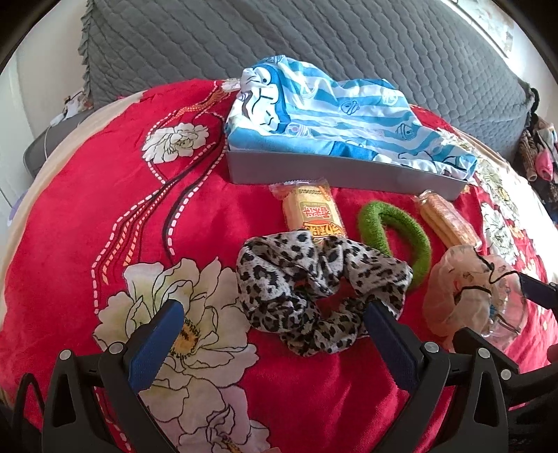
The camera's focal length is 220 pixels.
1. Say which is nearer to the lens: the spot at pixel (146,155) or the spot at pixel (196,320).
the spot at pixel (196,320)
2. Say which is nearer to the lens: the spot at pixel (436,116) or the spot at pixel (101,163).
the spot at pixel (101,163)
3. Say which is nearer to the lens: the spot at pixel (232,235) or the spot at pixel (109,360).
the spot at pixel (109,360)
4. Guess how far the spot at pixel (402,313) is from the lens. Report lengths in cm.
about 13.3 cm
5. The spot at pixel (402,313) is how far from the spot at pixel (436,116), in cm?
about 64.9 cm
6. Between the spot at pixel (196,320) and the spot at pixel (101,163), how far is it, in cm?
about 22.1 cm
